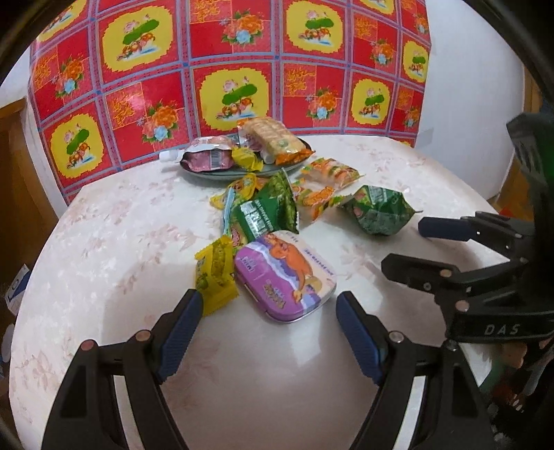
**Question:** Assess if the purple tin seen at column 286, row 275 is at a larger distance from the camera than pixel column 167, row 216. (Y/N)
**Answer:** N.

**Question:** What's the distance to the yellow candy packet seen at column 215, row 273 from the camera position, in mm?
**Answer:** 117 mm.

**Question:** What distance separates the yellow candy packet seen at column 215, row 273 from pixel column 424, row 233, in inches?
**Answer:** 7.2 in.

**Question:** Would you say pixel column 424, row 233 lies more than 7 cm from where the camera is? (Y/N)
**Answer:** Y.

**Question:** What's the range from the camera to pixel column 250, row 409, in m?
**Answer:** 0.077 m.

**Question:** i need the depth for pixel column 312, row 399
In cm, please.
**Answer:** 7.9 cm.

